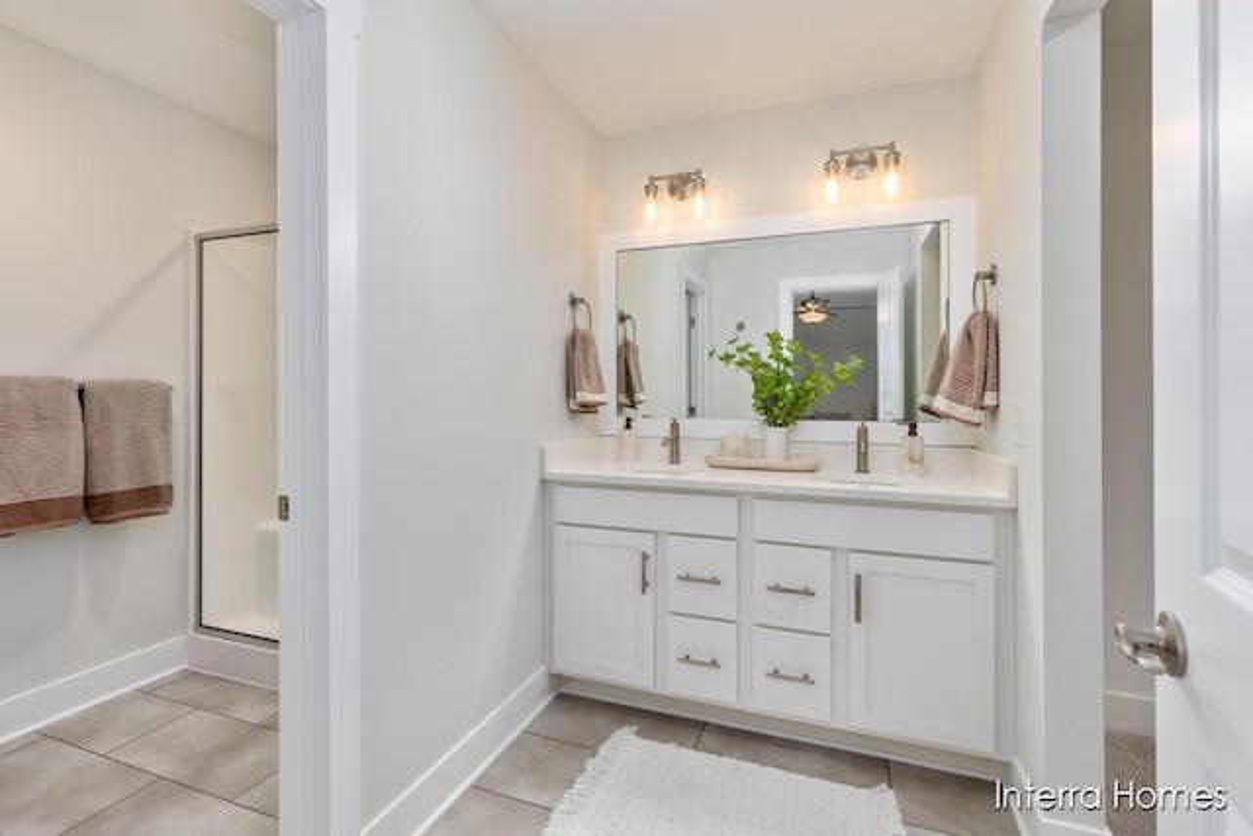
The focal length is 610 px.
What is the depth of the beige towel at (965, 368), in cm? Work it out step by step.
Edges: (992, 314), (954, 420)
True size ≈ 36.8 cm
Size in the image = √((992 - 954)² + (420 - 314)²) = 113 px
Distance from the camera = focal length · true size / size in the image = 610 · 36.8 / 113 = 198.7 cm
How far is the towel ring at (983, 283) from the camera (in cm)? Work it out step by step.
Edges: (991, 264), (981, 309)
True size ≈ 15.7 cm
Size in the image = √((991 - 981)² + (309 - 264)²) = 46 px
Distance from the camera = focal length · true size / size in the image = 610 · 15.7 / 46 = 208.2 cm
